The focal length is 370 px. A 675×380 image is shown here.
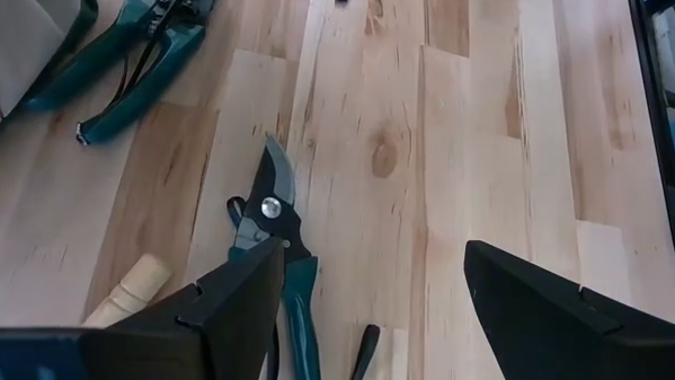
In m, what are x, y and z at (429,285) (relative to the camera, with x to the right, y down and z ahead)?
(0.058, 0.060, 0.227)

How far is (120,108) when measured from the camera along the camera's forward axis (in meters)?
0.204

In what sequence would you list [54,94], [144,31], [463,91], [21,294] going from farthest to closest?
[463,91] > [144,31] > [54,94] > [21,294]

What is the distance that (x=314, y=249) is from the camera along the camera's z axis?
0.711 feet

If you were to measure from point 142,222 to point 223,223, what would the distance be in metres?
0.042

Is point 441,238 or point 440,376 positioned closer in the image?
point 440,376

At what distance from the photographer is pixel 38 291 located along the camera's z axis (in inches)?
6.97

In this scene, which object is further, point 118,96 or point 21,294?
point 118,96

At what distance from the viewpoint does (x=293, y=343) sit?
0.191m

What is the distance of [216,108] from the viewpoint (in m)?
0.228

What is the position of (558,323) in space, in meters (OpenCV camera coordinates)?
(0.041, 0.025, 0.066)

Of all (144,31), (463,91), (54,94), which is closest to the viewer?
(54,94)

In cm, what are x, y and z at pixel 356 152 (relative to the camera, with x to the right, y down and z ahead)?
(1.3, -2.5, 24.3)

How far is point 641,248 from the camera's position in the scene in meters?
0.278

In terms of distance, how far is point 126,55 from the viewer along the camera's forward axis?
22.4cm

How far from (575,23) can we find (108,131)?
15.48 inches

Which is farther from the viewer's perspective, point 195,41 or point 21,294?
point 195,41

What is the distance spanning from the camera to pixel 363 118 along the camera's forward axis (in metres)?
0.252

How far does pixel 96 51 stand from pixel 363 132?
0.165 metres

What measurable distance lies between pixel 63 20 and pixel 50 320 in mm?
161

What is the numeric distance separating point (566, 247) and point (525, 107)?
4.46 inches

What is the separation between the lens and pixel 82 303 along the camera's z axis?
0.180 m

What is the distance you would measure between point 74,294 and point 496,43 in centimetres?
34.0
